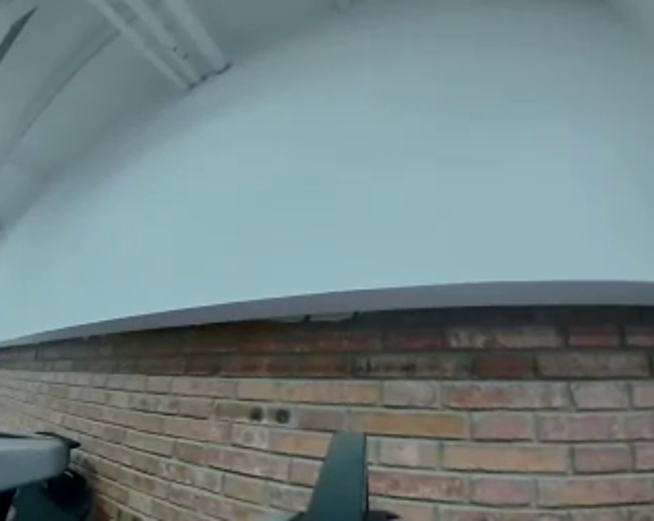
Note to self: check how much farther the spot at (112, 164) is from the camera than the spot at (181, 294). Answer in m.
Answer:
0.837 metres
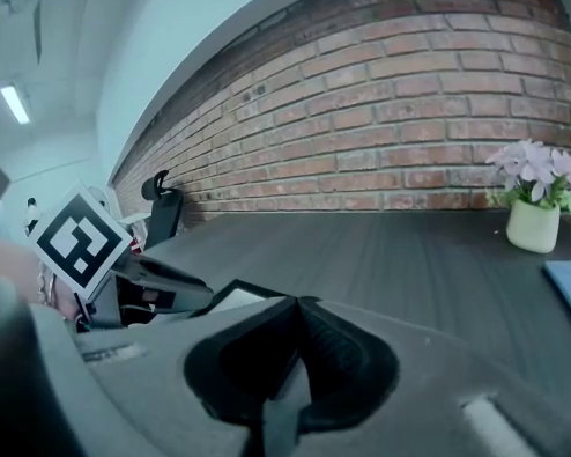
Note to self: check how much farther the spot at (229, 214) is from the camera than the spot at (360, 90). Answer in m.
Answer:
0.433 metres
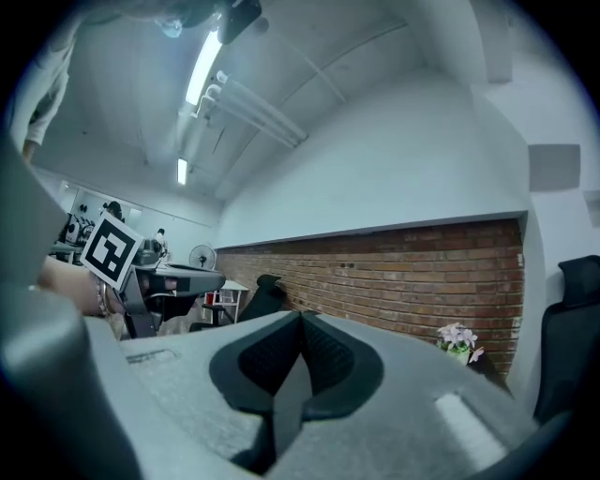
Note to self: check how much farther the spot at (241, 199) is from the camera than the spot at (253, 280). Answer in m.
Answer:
1.126 metres
